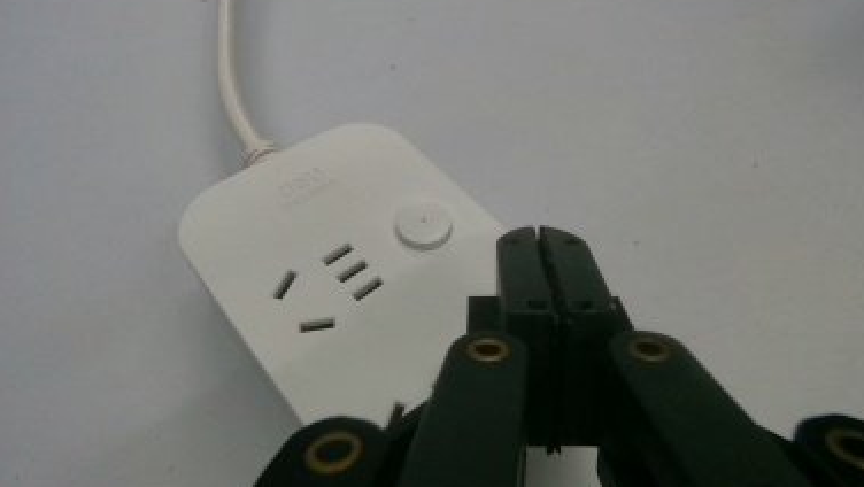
> In this picture, how far from the camera is the white power strip? Give it in cm. Reply in plain English.
The white power strip has a depth from the camera of 12.5cm.
> What's the distance between the round button seen at (421, 219) and the white power strip seen at (336, 242)? Give it in cm. Reply in plain English.
Measured point to point, the round button seen at (421, 219) and the white power strip seen at (336, 242) are 2.2cm apart.
> Give your best guess for how wide the round button is. Give it in cm. Reply in plain English.
The round button is roughly 1.4cm across.
